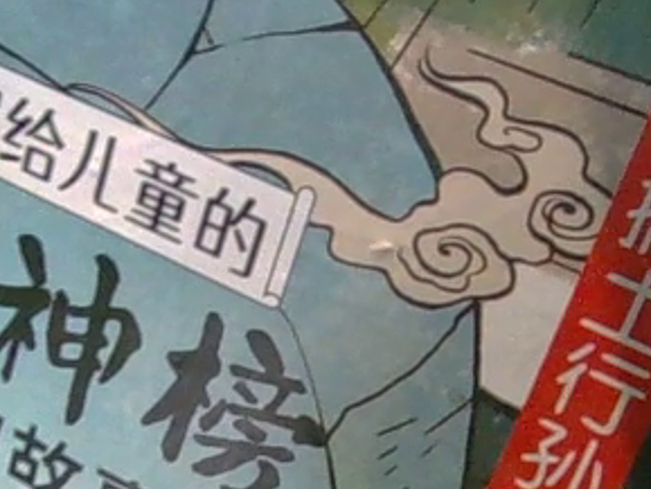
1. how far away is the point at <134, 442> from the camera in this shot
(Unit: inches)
4.6 in or so.
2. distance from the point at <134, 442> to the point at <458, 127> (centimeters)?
About 5.9 cm, straight-line.
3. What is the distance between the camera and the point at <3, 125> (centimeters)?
11.8 cm.
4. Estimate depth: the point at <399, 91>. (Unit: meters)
0.098 m, roughly.
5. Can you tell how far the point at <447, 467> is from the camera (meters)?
Estimated at 0.099 m.
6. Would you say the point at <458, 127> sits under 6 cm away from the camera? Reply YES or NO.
NO
